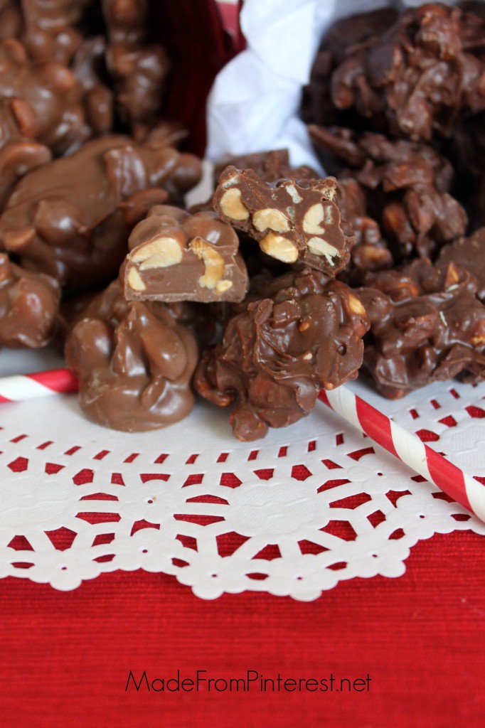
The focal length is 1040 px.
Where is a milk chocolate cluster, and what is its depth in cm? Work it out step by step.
Location: (401, 188)
Opposite edges: (309, 127), (454, 239)
Size in the image = √((454 − 309)² + (239 − 127)²) = 183 px
Real size ≈ 5.2 cm
Depth = focal length × real size / size in the image = 1040 × 5.2 / 183 = 29.6 cm
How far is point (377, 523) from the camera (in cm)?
23.6
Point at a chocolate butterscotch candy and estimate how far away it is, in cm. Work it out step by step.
Location: (284, 352)
Opposite edges: (218, 405), (351, 291)
Size in the image = √((351 − 218)² + (405 − 291)²) = 175 px
Real size ≈ 4.2 cm
Depth = focal length × real size / size in the image = 1040 × 4.2 / 175 = 25.0 cm
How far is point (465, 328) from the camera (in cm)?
26.4
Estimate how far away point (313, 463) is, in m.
0.254
